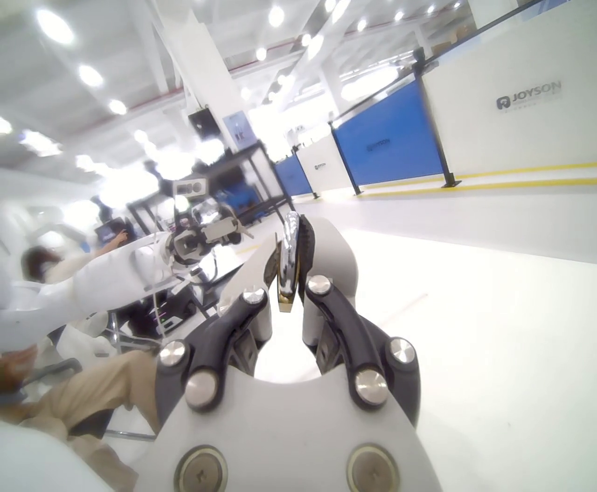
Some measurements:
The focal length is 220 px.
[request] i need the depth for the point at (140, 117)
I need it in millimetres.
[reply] Roughly 5704 millimetres
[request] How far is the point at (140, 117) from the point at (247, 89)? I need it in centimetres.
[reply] Roughly 295 centimetres
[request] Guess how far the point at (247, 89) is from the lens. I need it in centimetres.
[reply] Roughly 620 centimetres
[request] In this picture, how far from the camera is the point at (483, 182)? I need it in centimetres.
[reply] Roughly 192 centimetres
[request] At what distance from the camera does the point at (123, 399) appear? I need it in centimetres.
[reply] Roughly 80 centimetres
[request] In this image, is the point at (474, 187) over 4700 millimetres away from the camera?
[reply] No
